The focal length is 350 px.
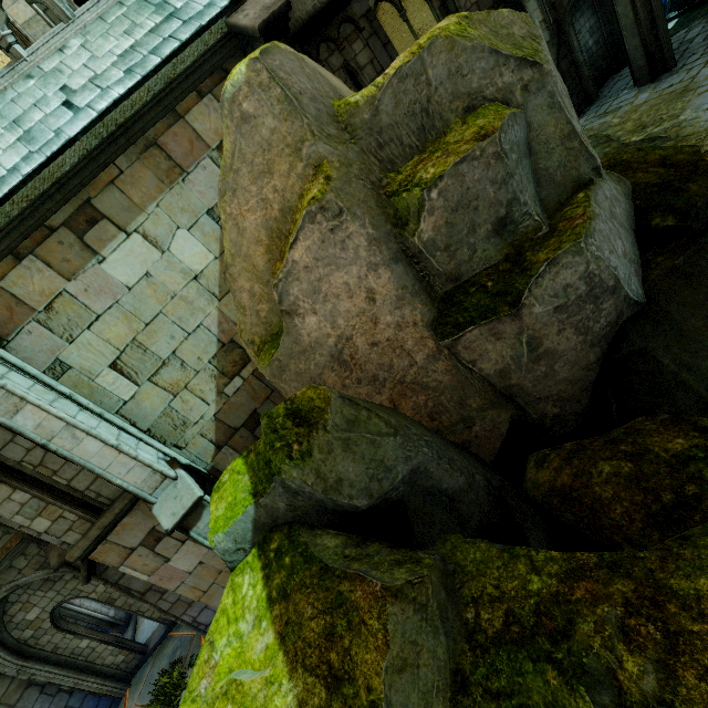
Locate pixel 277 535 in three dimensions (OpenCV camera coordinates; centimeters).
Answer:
(-73, 173, 337)

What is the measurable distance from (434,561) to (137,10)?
9.00 metres

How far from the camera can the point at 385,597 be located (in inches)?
96.8

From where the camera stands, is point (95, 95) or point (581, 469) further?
point (95, 95)

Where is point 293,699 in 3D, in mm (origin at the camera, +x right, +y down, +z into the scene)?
(-388, 2224, 2277)

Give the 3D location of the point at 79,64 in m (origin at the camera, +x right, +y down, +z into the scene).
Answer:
(-4.37, -4.60, 5.62)

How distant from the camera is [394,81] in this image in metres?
4.33

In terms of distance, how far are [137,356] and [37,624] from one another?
7870 mm

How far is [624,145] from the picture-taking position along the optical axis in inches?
495

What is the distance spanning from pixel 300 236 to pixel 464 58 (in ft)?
9.49

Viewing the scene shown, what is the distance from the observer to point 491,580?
2.66 metres

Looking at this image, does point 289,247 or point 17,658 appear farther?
point 17,658

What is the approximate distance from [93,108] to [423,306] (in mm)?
5716

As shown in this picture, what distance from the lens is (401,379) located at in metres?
4.88

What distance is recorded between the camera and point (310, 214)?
410cm

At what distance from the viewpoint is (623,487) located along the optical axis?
3359mm

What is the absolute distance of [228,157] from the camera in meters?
4.66

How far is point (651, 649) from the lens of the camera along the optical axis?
1.94m

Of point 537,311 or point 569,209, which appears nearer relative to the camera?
point 537,311

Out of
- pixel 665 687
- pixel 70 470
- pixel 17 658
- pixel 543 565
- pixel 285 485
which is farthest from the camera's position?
pixel 17 658

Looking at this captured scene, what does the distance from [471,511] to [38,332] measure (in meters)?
6.95

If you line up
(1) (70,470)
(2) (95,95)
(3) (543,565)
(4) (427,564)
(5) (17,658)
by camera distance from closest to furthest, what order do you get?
(3) (543,565) → (4) (427,564) → (2) (95,95) → (1) (70,470) → (5) (17,658)

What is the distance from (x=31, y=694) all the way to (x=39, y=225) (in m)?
10.9
